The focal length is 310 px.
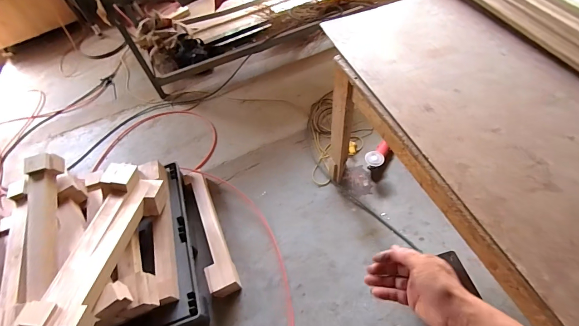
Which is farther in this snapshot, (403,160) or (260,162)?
(260,162)

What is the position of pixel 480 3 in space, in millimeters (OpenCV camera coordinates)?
(672, -560, 1086)

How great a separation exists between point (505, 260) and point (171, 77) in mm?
2066

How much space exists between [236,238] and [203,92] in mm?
1063

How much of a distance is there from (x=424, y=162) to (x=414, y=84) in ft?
0.921

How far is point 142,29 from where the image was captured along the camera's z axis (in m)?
2.185

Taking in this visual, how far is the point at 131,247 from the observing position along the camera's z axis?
4.046ft

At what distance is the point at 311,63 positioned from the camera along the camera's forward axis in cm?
212.8

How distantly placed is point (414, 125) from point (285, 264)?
2.856 feet

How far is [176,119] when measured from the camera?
6.473 ft

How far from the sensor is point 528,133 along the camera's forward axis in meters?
0.808

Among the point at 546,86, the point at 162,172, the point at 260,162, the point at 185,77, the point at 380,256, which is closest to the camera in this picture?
the point at 380,256

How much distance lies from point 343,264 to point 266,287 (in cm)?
35.7

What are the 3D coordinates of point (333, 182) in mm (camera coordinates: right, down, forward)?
(226, 98, 1575)

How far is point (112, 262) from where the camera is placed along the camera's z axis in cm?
109.4

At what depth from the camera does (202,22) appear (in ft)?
8.033

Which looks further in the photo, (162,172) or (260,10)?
(260,10)

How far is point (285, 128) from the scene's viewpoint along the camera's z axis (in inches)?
70.62

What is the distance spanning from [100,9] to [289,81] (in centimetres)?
109.2

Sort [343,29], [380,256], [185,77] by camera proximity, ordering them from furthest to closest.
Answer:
1. [185,77]
2. [343,29]
3. [380,256]

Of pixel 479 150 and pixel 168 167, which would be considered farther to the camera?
pixel 168 167

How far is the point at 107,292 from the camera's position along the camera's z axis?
104.5 centimetres

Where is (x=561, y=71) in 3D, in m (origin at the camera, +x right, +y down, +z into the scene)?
(0.778, -0.261, 0.882)
